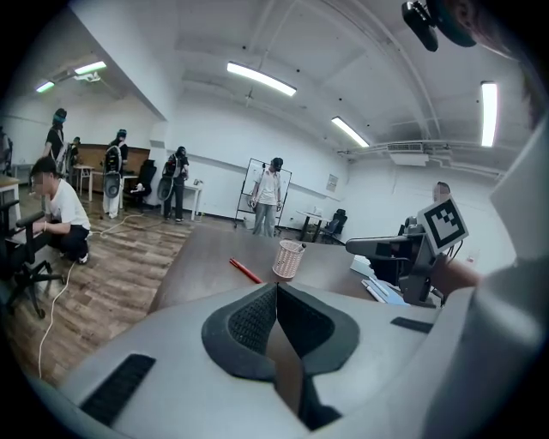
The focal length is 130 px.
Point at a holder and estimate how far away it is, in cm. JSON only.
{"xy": [289, 259], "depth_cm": 38.8}
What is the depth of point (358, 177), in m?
3.97
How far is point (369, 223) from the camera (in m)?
3.45
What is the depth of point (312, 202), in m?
4.17
